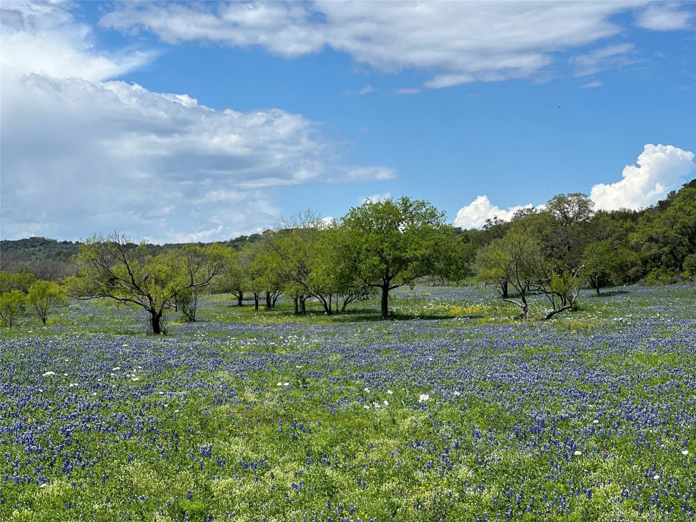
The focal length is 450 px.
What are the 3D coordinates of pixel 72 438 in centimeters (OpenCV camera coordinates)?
(-562, 362, 919)

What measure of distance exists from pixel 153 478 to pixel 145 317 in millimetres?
45293

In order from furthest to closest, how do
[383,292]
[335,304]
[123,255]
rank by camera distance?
[335,304], [383,292], [123,255]

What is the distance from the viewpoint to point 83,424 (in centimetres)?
971

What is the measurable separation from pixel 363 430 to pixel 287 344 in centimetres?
1232

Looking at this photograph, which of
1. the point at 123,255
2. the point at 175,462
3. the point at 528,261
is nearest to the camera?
the point at 175,462

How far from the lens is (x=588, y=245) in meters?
60.9

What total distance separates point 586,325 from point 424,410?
15.1 meters

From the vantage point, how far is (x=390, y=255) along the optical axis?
36.8 metres

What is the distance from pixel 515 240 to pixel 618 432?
180ft

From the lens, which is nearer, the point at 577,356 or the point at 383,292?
the point at 577,356

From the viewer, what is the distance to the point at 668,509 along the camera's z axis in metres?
6.70

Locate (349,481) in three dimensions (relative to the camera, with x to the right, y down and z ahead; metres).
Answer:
(0.02, 3.93, 8.02)

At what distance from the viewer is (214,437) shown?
9.69 meters

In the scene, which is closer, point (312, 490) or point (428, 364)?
point (312, 490)

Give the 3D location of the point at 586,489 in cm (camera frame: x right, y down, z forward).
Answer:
(387, 371, 732)

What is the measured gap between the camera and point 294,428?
1017cm

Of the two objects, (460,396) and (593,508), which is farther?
(460,396)

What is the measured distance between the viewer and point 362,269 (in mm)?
37500

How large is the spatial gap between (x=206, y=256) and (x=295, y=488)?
26899 mm

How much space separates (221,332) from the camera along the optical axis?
2820 cm

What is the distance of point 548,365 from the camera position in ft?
48.1

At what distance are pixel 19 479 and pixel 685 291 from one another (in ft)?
180
